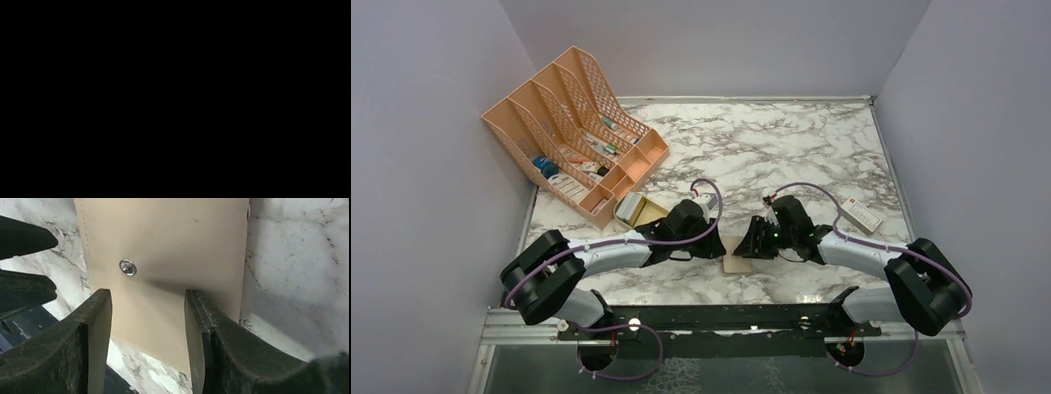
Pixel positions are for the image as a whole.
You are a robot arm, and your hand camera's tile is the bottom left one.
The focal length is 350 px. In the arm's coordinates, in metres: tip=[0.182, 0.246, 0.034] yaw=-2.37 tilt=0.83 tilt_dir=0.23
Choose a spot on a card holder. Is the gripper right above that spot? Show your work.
Card holder: pixel (160, 229)
Spot straight below the gripper: (164, 286)
Offset right in the image ≈ 0.000 m
Offset up in the image ≈ 0.028 m
Image right, in the arm's axes = (cos(yaw), sin(yaw)) = (cos(-2.37), sin(-2.37)) = (-0.717, -0.697)
Image up, in the arm's axes = (-sin(yaw), cos(yaw)) = (0.697, -0.717)
Move = offset right × image right + offset up × image up = 0.000 × (-0.717, -0.697) + 0.028 × (0.697, -0.717) = (0.020, -0.020) m
Target = tip + move = (0.182, 0.246) + (0.020, -0.020) = (0.202, 0.226) m
Length of the move = √(0.020² + (-0.020)²) = 0.028 m
Lined up (within 0.02 m)? 0.028 ≥ 0.02, so no
